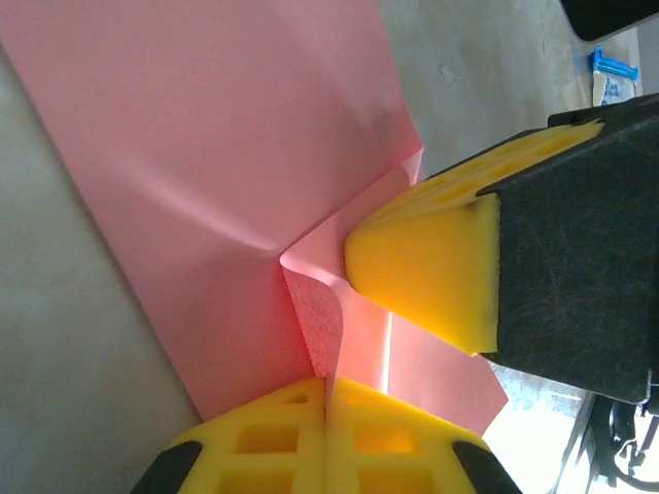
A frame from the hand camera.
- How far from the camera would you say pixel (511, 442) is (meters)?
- That's 0.182 m.
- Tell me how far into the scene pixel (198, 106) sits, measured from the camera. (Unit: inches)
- That's 3.1 in.
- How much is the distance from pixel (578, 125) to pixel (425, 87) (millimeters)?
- It comes to 54 mm.
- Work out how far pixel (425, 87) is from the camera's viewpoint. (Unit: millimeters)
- It's 137 mm away.
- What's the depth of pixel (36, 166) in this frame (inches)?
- Somewhere near 2.4 in.
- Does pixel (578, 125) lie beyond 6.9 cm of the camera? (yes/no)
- yes
